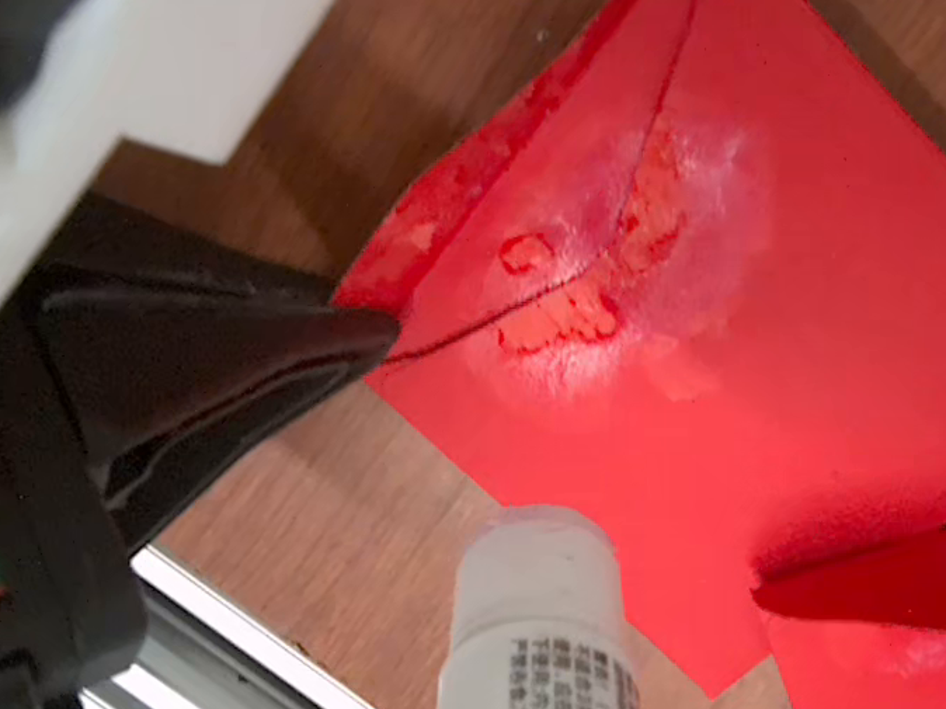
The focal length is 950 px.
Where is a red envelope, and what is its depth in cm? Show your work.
Pixel: (744, 344)
Endpoints: (510, 105), (898, 536)
Apparent size = √((898 - 510)² + (536 - 105)²) = 580 px
True size ≈ 11.4 cm
Depth = focal length · true size / apparent size = 950 · 11.4 / 580 = 18.7 cm
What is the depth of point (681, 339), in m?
0.190
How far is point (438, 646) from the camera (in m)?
0.232
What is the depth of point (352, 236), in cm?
19.3
